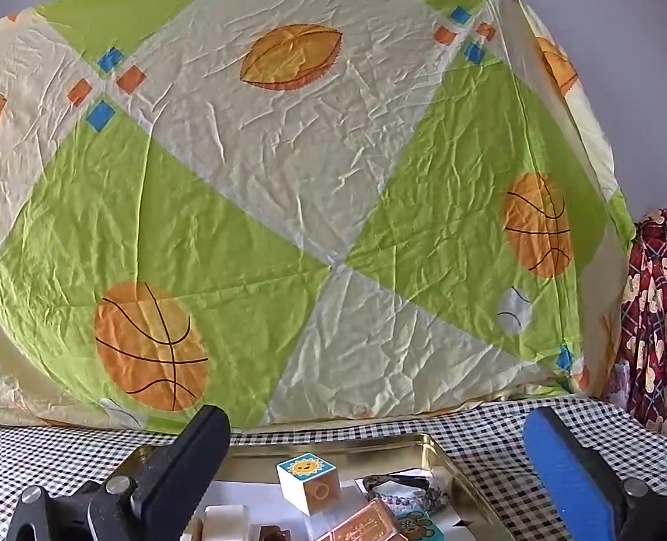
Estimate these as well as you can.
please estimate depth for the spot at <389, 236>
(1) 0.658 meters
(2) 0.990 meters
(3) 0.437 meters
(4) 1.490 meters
3

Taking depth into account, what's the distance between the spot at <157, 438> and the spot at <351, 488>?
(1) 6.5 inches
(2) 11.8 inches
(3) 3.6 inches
2

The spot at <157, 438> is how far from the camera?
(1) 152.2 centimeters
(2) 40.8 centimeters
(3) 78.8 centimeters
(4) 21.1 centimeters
2

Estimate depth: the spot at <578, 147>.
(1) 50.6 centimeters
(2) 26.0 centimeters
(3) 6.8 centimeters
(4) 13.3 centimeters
1

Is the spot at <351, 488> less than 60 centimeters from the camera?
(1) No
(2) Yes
2

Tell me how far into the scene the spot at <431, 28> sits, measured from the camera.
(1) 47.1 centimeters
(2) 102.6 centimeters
1

